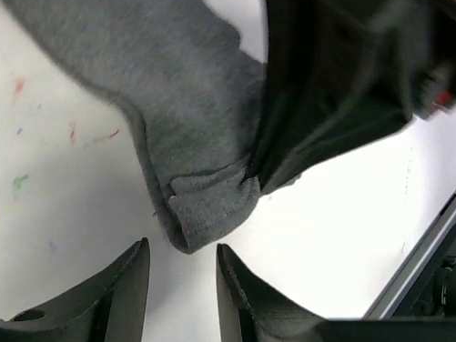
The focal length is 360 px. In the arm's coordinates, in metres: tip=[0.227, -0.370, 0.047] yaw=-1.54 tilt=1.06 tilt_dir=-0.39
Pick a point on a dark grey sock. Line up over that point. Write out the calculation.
Dark grey sock: pixel (147, 46)
Where the gripper would land: (143, 245)
Offset right in the image ~ -0.005 m
Offset up in the image ~ 0.096 m
Image right, in the arm's axes = (cos(yaw), sin(yaw)) = (cos(-1.54), sin(-1.54)) = (0.031, -1.000)
Image up, in the arm's axes = (-sin(yaw), cos(yaw)) = (1.000, 0.031)
Move = offset right * image right + offset up * image up = -0.005 * (0.031, -1.000) + 0.096 * (1.000, 0.031) = (0.096, 0.008) m
Goal = tip + move = (0.227, -0.370) + (0.096, 0.008) = (0.323, -0.362) m
Length of the move = sqrt(0.096**2 + 0.008**2) = 0.096 m
Lined up already (within 0.02 m)? 0.096 >= 0.02, so no
